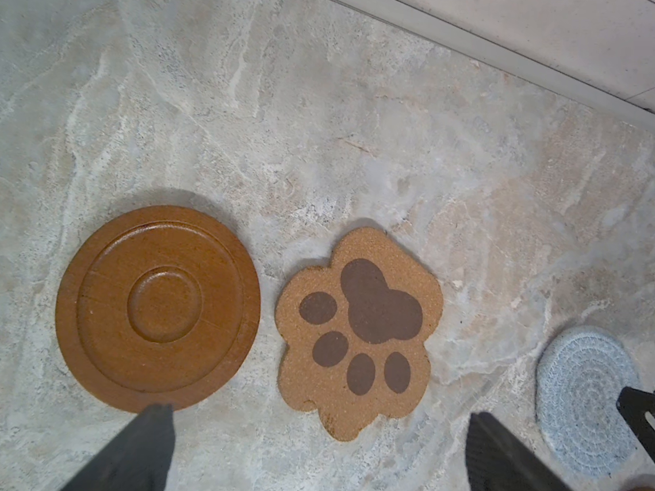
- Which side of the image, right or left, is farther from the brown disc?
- right
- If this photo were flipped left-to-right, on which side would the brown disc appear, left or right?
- right
